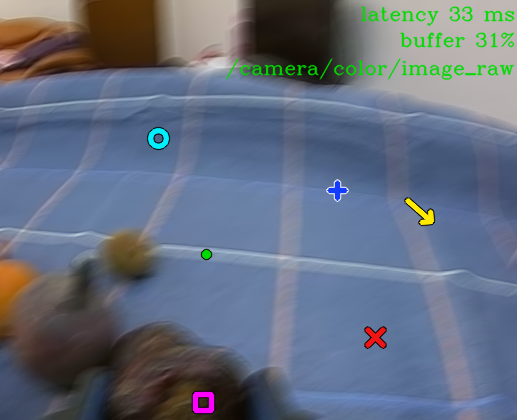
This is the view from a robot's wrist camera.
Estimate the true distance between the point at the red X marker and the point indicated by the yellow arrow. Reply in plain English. The direct distance between the point at the red X marker and the point indicated by the yellow arrow works out to 0.141 metres.
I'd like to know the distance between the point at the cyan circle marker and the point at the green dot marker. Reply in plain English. As the crow flies, the point at the cyan circle marker to the point at the green dot marker is 0.154 metres.
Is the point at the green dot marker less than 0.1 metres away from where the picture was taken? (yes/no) No
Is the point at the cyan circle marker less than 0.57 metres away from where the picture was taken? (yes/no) Yes
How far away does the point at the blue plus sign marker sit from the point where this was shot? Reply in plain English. By my estimate, the point at the blue plus sign marker is 0.321 metres from the camera.
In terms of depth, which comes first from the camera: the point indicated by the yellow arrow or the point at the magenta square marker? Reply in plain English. Checking the point indicated by the yellow arrow against the point at the magenta square marker, the one with less depth is the point at the magenta square marker.
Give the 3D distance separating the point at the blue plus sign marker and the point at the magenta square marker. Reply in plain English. The estimated distance from the point at the magenta square marker to the point at the blue plus sign marker is 0.244 metres.
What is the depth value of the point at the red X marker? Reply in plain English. Looking through the camera, the point at the red X marker is about 0.190 metres away.
